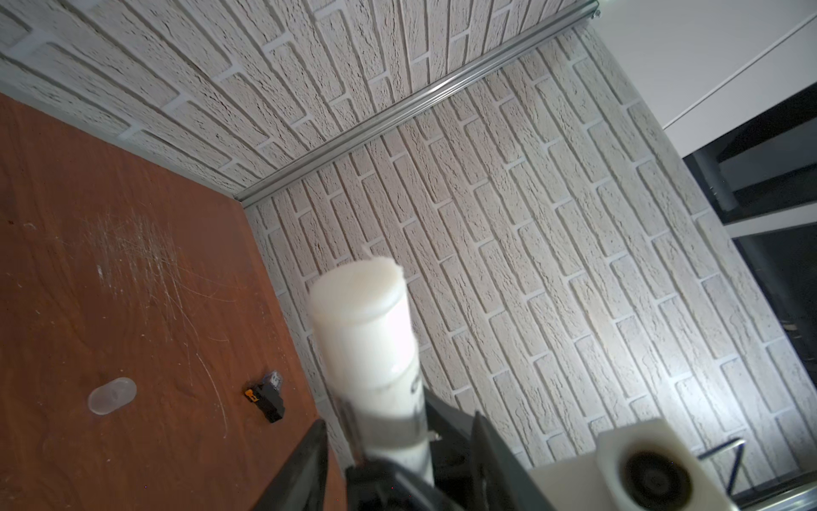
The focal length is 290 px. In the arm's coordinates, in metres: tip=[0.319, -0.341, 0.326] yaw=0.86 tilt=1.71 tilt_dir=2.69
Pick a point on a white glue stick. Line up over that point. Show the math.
White glue stick: at (358, 300)
Going straight down, the gripper lands: below the picture
Gap right in the picture ≈ -0.047 m
Gap up in the picture ≈ -0.025 m (measured parallel to the ground, though from here the point appears above the landing spot)
Picture right, in the arm's axes = (cos(yaw), sin(yaw)) = (cos(0.86), sin(0.86)) = (0.652, 0.758)
Picture up, in the arm's axes = (-sin(yaw), cos(yaw)) = (-0.758, 0.652)
Move = gap right × picture right + gap up × picture up = -0.047 × (0.652, 0.758) + (-0.025) × (-0.758, 0.652) = (-0.012, -0.052) m
Goal = tip + move = (0.319, -0.341) + (-0.012, -0.052) = (0.307, -0.393) m
Distance to move = √((-0.012)² + (-0.052)²) = 0.053 m
Already lined up (within 0.02 m)? 0.053 ≥ 0.02, so no
